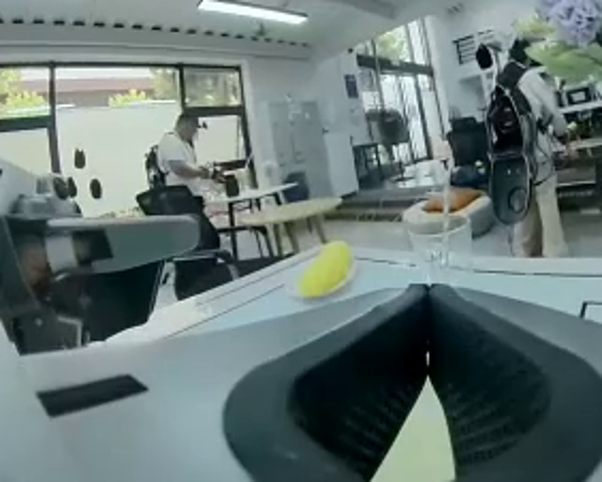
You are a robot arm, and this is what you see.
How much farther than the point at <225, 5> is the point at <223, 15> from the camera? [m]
0.97 m.
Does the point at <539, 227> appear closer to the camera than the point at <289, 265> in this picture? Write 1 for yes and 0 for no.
0
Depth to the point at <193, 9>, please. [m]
3.35 m.
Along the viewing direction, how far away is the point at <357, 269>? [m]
0.61 m.
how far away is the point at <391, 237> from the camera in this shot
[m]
3.47 m.
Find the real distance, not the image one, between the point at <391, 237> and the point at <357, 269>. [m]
2.98 m.
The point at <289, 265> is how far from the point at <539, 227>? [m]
1.85 m.
